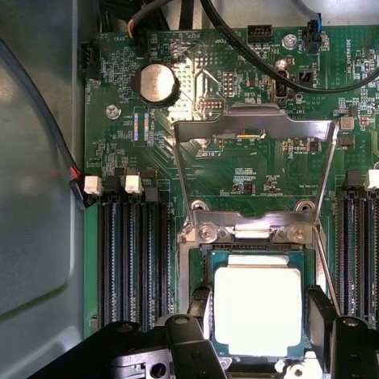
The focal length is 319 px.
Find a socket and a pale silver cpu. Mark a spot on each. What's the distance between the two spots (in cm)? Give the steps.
Socket: at (249, 234), depth ≈ 16.2 cm
Pale silver cpu: at (257, 312), depth ≈ 14.2 cm
Offset in the image plane ≈ 3.3 cm
Depth offset = 16.2 - 14.2 = 2.0 cm
Straight-line distance = √(offset in the image plane² + depth offset²) = √(3.3² + 2.0²) = 3.9 cm
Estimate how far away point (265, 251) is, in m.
0.159
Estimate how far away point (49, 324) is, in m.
0.146
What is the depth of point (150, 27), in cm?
17.2
